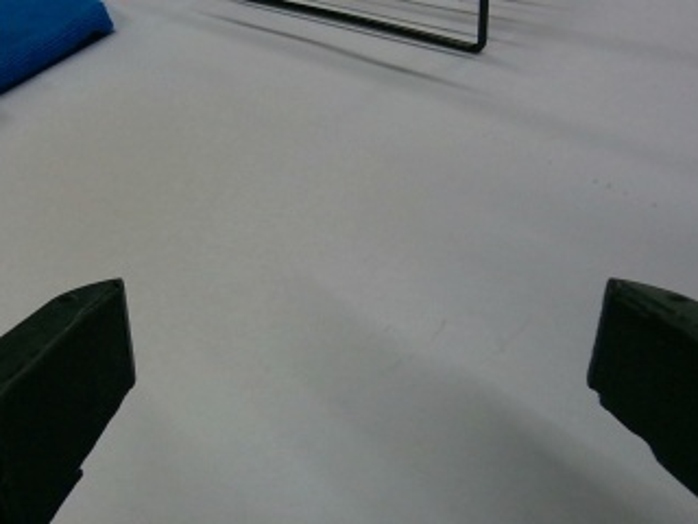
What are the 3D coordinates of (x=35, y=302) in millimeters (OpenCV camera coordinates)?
(-131, 17, 188)

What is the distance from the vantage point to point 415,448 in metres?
0.131

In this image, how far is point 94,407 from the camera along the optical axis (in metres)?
0.073

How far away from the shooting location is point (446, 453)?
0.129m

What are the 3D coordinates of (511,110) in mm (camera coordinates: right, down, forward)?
(69, -65, 207)

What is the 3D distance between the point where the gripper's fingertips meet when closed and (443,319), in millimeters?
51

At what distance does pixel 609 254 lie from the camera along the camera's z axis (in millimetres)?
157

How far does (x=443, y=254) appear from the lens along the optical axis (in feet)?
0.551

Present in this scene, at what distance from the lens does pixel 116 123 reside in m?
0.261

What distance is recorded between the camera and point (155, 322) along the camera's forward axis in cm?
17.2

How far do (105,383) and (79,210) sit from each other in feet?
0.570

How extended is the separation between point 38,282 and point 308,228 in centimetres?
12.1

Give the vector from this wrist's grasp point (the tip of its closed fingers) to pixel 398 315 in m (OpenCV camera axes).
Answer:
(0.015, 0.011, 0.044)

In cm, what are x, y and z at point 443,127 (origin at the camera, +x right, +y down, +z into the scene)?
(4.0, -5.8, 20.7)

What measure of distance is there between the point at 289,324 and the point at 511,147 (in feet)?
0.369

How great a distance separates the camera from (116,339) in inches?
3.15

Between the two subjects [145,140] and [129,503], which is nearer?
[129,503]

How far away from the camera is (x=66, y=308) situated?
7.3 centimetres

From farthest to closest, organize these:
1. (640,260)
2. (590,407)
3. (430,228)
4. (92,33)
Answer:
(92,33) > (430,228) > (640,260) > (590,407)

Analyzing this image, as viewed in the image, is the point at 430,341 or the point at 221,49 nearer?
the point at 430,341

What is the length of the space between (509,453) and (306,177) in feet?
0.429

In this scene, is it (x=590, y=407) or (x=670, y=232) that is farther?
(x=670, y=232)

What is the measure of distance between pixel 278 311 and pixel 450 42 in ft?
0.550

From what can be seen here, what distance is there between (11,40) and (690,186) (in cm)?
40.7

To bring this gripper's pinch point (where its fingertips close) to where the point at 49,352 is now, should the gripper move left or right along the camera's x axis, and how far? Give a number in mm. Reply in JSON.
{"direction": "left", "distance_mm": 42}

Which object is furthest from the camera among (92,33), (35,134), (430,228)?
(92,33)

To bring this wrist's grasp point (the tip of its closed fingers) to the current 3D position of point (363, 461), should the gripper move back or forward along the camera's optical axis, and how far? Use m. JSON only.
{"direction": "forward", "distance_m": 0.018}
